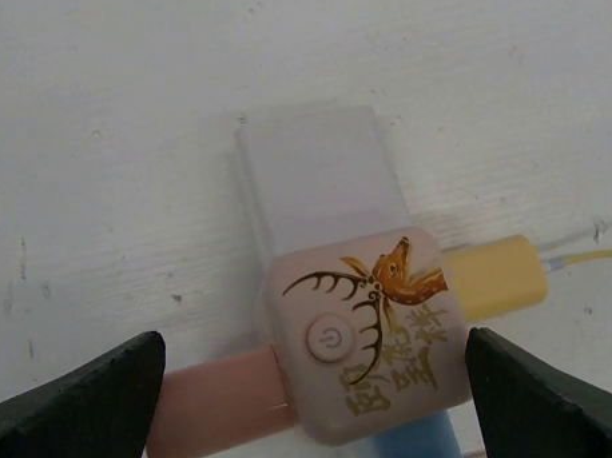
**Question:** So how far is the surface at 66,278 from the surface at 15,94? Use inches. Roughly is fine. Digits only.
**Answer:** 3

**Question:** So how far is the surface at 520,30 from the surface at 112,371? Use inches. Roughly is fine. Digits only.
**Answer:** 8

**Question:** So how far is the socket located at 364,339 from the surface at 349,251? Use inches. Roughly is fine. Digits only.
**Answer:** 1

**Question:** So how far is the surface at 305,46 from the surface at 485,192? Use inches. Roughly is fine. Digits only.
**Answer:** 4

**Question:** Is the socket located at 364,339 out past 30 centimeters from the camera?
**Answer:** nope

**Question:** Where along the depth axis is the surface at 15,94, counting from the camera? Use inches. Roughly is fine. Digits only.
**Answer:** 9

